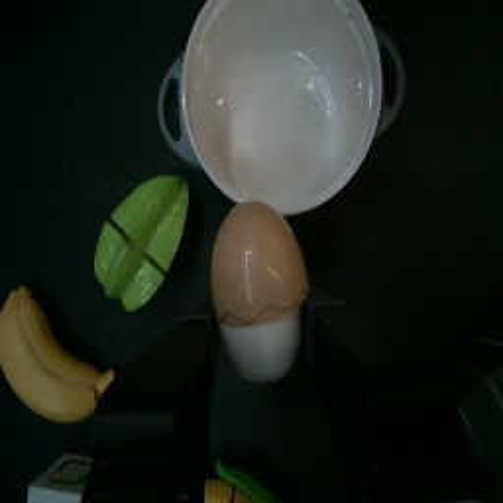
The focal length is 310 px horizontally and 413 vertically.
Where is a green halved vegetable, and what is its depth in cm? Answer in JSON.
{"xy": [142, 240], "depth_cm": 19.9}
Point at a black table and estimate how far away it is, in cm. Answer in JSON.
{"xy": [443, 236], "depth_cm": 22.5}
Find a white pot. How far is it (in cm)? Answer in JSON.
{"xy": [285, 99], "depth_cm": 23.1}
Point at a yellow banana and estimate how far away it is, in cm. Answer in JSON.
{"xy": [48, 362], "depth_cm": 20.9}
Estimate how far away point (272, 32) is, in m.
0.222
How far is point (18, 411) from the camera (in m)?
0.237
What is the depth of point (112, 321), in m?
0.236
